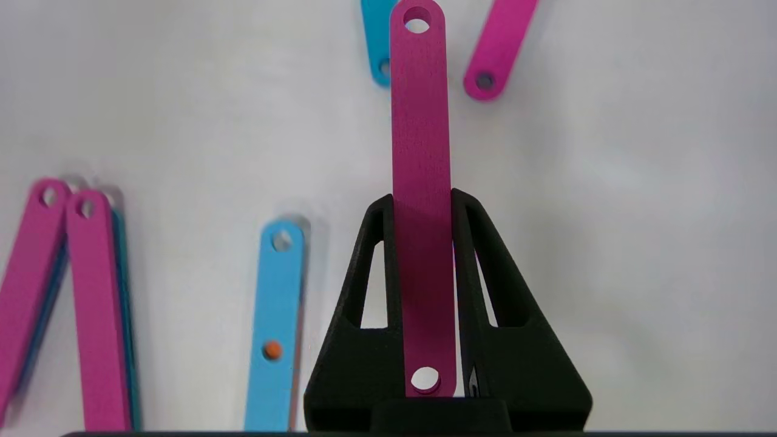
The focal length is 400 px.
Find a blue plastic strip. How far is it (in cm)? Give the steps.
Pixel: (281, 260)
Edge pixels: (253, 324), (297, 328)
Apparent size = √((297 - 253)² + (328 - 324)²) = 44 px
Actual size ≈ 2.0 cm
Distance = focal length · actual size / apparent size = 400 · 2.0 / 44 = 18.2 cm
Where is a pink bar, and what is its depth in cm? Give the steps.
Pixel: (419, 67)
Edge pixels: (394, 199), (450, 197)
Apparent size = √((450 - 394)² + (199 - 197)²) = 56 px
Actual size ≈ 1.7 cm
Distance = focal length · actual size / apparent size = 400 · 1.7 / 56 = 12.1 cm
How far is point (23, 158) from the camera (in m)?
0.205
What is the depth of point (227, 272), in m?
0.194
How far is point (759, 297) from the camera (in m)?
0.179
